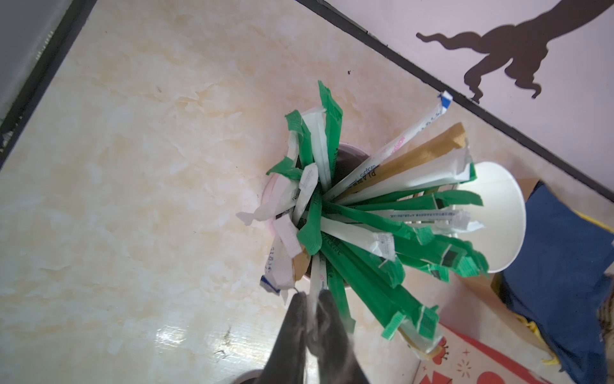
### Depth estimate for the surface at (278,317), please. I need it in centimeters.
I'd say 30.4 centimeters.

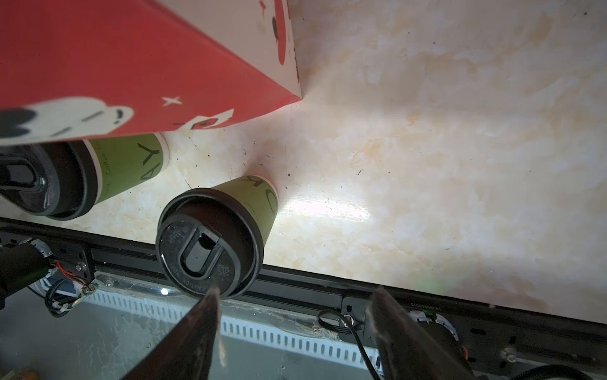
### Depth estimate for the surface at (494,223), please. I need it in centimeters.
I'd say 22.6 centimeters.

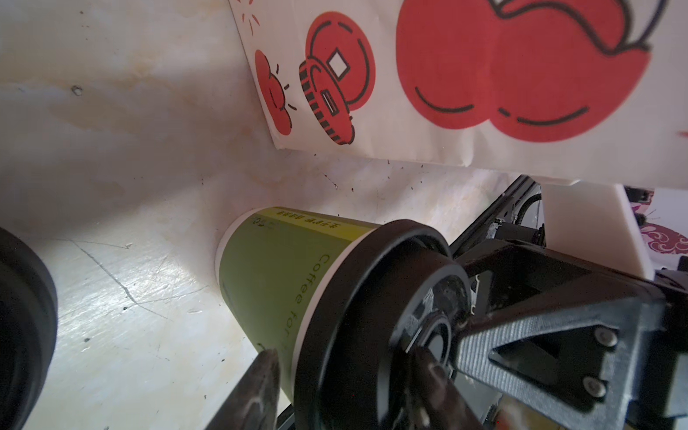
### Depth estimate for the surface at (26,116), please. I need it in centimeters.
I'd say 10.7 centimeters.

